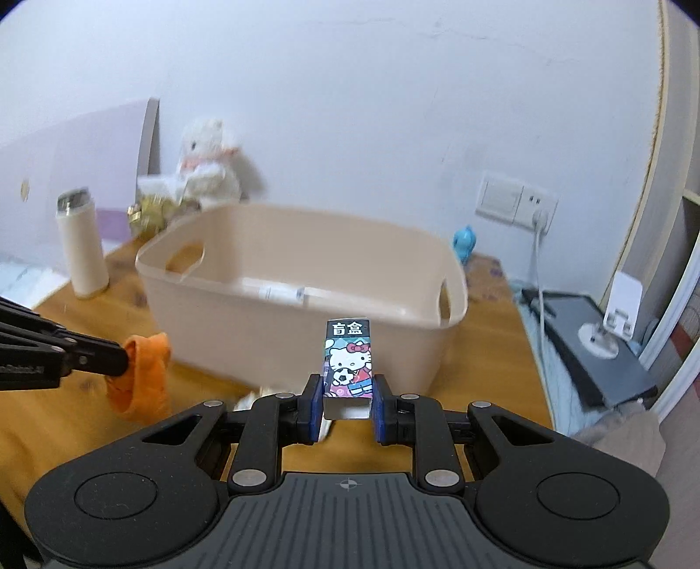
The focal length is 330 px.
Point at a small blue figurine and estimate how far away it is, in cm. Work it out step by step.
Position in the image: (464, 245)
Endpoints: (457, 230), (470, 255)
Span in pixels = sqrt((470 - 457)**2 + (255 - 230)**2) = 28 px
Actual span ~ 5.3 cm
Distance = focal length * actual span / span in pixels = 330 * 5.3 / 28 = 62.5 cm
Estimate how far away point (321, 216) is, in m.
0.396
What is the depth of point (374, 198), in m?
0.664
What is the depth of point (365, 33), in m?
0.472
